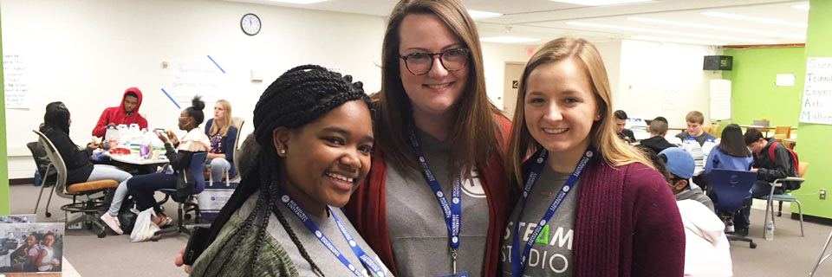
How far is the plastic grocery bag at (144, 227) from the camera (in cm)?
560.5
